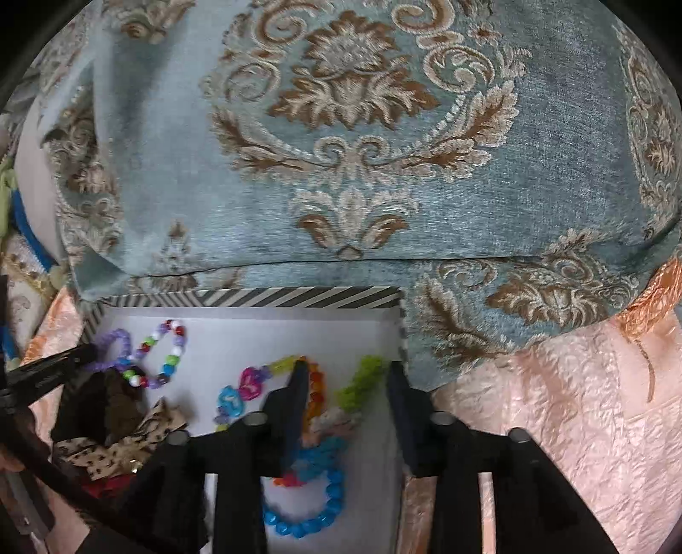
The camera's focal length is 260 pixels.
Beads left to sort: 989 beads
So how far away from us is the surface at (517, 236) in this picture? -> Approx. 14.4 centimeters.
distance from camera to the surface at (131, 271)? -> Approx. 24.2 centimeters.
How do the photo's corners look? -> The corners are dark, with black rounded edges around the view.
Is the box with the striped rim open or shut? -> The box is open, with its contents visible.
For this image, determine the depth of the spot @ (341, 149). -> Approx. 14.2 centimeters.
Is the surface at (217, 437) located more distant from the camera compared to the surface at (292, 244)? Answer yes or no. -> No.
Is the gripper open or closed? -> The gripper is open, with a gap between its jaws.
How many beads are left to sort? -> 989 beads
